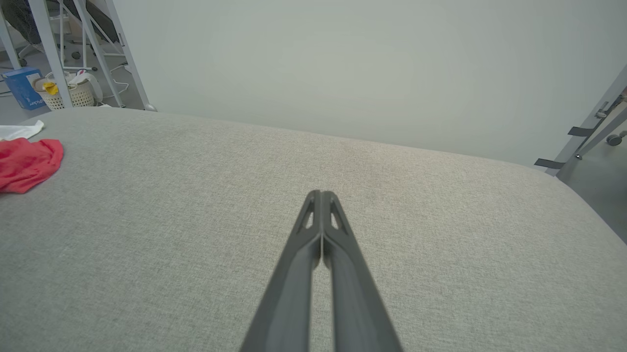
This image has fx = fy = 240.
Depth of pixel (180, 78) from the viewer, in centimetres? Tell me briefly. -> The distance from the camera to pixel (180, 78) is 65.8 cm.
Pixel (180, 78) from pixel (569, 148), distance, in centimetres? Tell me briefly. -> The actual distance between pixel (180, 78) and pixel (569, 148) is close to 98.2 cm.
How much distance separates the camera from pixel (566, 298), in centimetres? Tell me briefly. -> From where the picture was taken, pixel (566, 298) is about 21.5 cm away.
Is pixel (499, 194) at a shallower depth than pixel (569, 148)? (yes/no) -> yes
